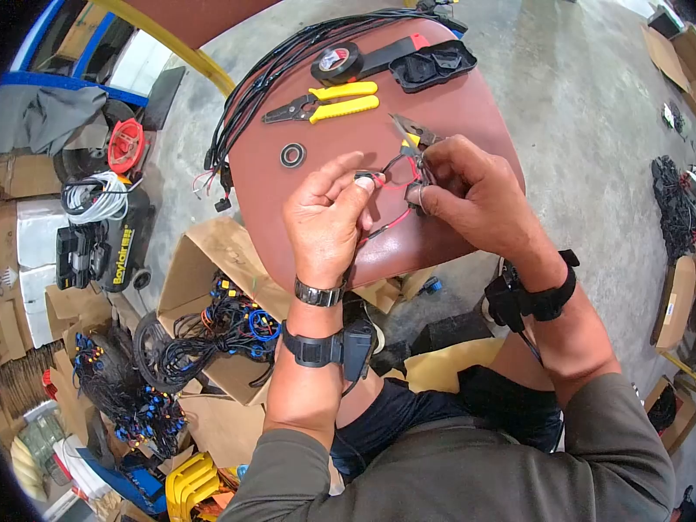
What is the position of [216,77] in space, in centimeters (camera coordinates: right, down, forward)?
(-23.8, -32.2, 34.7)

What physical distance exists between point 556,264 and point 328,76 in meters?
0.33

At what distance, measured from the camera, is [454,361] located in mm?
496

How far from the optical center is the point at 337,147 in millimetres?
317

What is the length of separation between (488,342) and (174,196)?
120.3cm

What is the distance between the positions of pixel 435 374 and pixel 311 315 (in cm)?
36.6

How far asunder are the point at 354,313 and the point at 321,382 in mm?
475

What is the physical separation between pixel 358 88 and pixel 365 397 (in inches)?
17.65

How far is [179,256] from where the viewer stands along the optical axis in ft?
2.06

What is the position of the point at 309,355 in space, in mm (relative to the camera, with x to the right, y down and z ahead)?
(-42, 102, 275)

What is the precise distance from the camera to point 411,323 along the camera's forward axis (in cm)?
78.9

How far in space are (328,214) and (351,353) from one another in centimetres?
15.1

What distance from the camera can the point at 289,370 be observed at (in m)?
0.29

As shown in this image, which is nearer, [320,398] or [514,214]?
[514,214]

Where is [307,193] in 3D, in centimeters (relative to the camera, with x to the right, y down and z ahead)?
(-3.7, -6.1, 23.7)

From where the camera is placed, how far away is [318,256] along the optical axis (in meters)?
0.24

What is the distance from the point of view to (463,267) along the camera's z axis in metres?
0.75

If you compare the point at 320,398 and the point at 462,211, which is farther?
the point at 320,398

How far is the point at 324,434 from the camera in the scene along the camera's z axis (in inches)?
11.77

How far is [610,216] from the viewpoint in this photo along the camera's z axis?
573 mm
